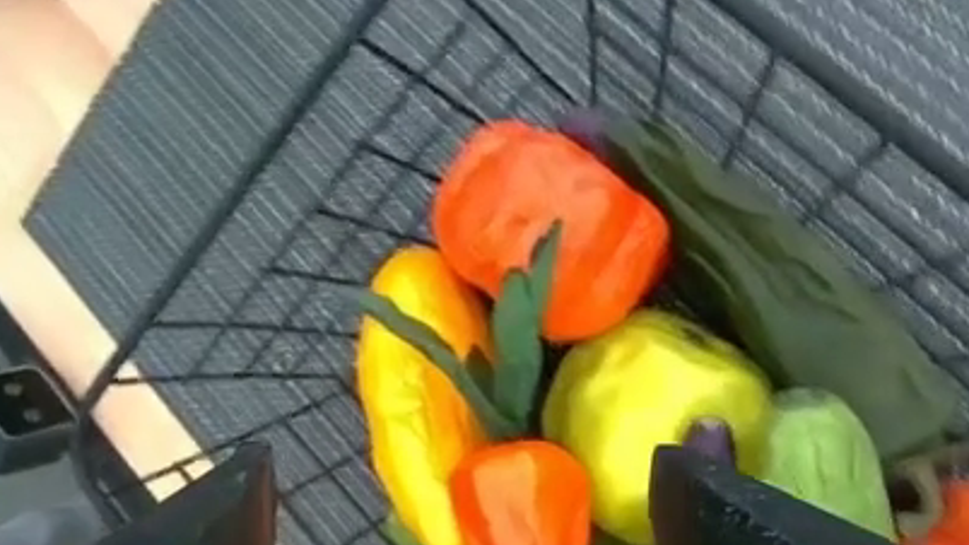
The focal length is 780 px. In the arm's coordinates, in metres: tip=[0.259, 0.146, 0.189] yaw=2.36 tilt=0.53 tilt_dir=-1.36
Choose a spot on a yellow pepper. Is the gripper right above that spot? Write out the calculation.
Yellow pepper: pixel (656, 374)
Where the gripper would land: (637, 370)
Error right in the picture ≈ 0.006 m
Error up in the picture ≈ -0.001 m
Picture right, in the arm's axes = (cos(yaw), sin(yaw)) = (cos(2.36), sin(2.36)) = (-0.710, 0.704)
Picture up, in the arm's axes = (-sin(yaw), cos(yaw)) = (-0.704, -0.710)
Move = error right × picture right + error up × picture up = 0.006 × (-0.710, 0.704) + (-0.001) × (-0.704, -0.710) = (-0.004, 0.005) m
Goal = tip + move = (0.259, 0.146) + (-0.004, 0.005) = (0.255, 0.151) m
Distance to move = √((-0.004)² + 0.005²) = 0.006 m
Lined up (within 0.02 m)? 0.006 < 0.02, so yes
